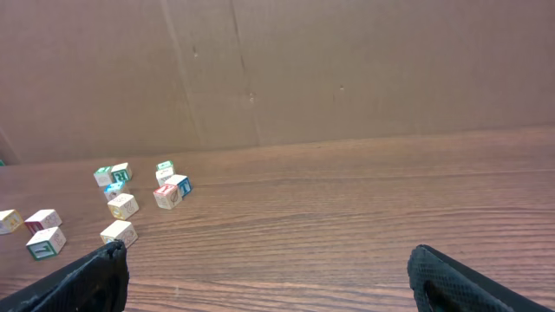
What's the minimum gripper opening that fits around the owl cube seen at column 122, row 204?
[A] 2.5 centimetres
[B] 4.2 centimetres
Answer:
B
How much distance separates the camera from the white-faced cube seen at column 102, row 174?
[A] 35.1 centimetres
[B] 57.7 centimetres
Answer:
B
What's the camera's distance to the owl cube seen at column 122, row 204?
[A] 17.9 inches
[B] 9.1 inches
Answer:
A
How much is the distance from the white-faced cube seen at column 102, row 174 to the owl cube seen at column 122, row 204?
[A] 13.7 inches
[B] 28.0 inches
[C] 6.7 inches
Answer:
C
